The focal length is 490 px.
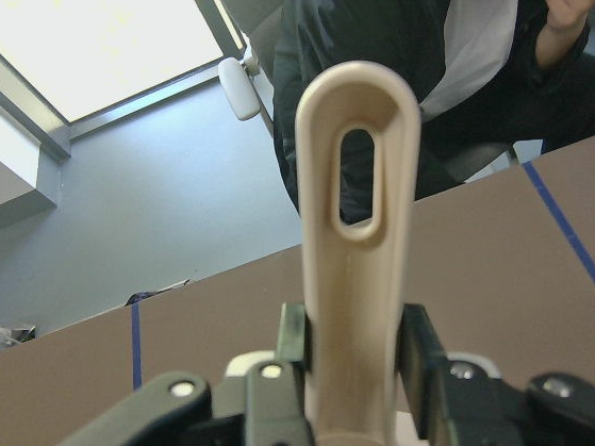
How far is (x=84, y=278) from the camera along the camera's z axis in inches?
70.29

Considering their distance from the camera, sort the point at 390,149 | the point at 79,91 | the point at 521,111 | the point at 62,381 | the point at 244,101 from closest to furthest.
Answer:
the point at 390,149 → the point at 62,381 → the point at 521,111 → the point at 244,101 → the point at 79,91

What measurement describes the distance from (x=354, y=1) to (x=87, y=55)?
5.730ft

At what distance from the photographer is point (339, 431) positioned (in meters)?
0.168

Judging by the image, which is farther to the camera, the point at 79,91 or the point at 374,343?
the point at 79,91

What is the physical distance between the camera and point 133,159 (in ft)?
6.853

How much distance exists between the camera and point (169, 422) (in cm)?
9.2

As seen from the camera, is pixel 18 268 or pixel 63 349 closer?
pixel 63 349

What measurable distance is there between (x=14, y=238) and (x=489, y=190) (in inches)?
80.59

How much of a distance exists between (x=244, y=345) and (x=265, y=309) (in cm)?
4.4

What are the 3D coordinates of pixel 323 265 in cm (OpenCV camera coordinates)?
(0.8, 1.3, 14.5)

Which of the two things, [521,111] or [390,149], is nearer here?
[390,149]

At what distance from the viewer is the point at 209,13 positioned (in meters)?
1.826

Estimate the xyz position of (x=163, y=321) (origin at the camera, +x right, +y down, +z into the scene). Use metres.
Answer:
(-0.153, 0.113, 0.568)

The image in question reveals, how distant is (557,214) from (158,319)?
1.462 feet

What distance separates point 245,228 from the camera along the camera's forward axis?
167.7 cm

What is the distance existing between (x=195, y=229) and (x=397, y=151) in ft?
5.474

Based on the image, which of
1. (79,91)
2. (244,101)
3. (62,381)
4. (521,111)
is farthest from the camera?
(79,91)

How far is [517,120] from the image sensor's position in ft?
2.972

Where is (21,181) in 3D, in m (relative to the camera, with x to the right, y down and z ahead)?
(-1.075, -0.162, 1.958)

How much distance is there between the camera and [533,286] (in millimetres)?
453

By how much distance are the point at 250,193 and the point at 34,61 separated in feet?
3.694

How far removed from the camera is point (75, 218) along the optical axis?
1994 millimetres
